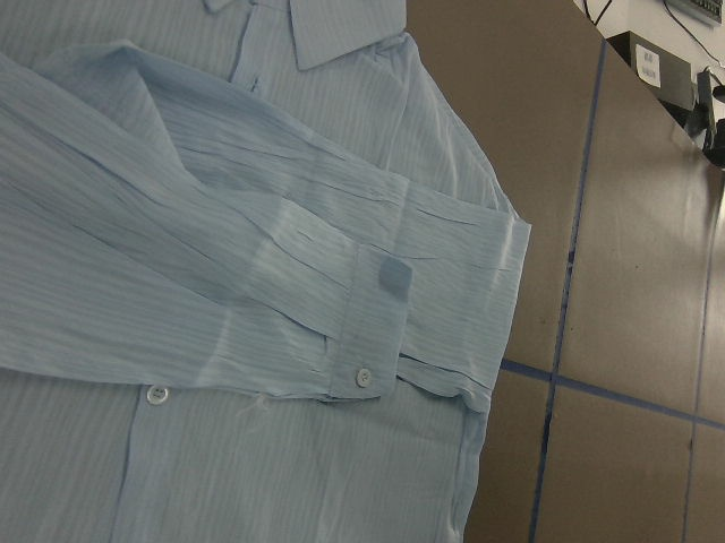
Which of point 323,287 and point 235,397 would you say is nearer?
point 235,397

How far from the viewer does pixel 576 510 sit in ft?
1.87

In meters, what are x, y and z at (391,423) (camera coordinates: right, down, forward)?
(0.021, 0.112, 0.397)

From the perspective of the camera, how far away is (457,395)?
1.457 feet

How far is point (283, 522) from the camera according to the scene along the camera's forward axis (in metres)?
0.34

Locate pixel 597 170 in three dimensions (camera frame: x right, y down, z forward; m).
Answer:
(0.270, -0.120, 0.605)

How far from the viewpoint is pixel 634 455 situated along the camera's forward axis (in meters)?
0.66

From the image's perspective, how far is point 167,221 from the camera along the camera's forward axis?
27.1 centimetres

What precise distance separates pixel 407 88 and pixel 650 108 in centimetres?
46.5

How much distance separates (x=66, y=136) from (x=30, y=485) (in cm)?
16.8

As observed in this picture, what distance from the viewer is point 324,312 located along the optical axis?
1.151 ft

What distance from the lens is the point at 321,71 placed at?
360mm

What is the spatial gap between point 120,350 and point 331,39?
24.3 cm

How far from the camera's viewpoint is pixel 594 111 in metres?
0.60

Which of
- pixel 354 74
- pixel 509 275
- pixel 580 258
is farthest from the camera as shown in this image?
pixel 580 258

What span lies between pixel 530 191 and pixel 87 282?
406mm

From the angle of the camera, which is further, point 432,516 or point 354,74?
point 432,516

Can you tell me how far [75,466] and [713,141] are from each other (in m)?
0.97

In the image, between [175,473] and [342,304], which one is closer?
[175,473]

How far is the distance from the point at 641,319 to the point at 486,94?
0.39 metres

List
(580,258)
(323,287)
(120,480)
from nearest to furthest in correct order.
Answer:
1. (120,480)
2. (323,287)
3. (580,258)

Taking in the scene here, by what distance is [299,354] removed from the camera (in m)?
0.34

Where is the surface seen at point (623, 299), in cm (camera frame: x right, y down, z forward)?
(31.8, 3.0, 64.3)
